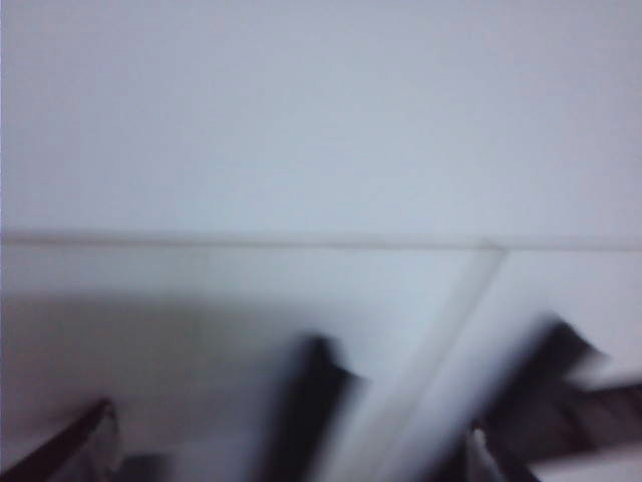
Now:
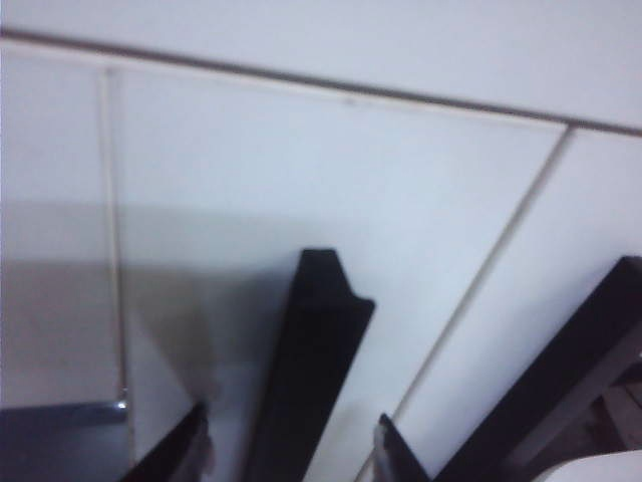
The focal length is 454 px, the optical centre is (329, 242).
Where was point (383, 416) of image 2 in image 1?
moved
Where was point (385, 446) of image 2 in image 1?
on the gripper
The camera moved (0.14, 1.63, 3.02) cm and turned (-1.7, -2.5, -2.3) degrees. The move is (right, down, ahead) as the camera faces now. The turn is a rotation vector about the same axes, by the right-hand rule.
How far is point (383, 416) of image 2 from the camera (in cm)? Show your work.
Same point in image 1: it moved, so can't triangulate
Depth ≈ 9.3 cm
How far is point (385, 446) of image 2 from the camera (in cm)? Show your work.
Same point in image 1: it moves with the camera, so can't triangulate
Depth ≈ 8.7 cm
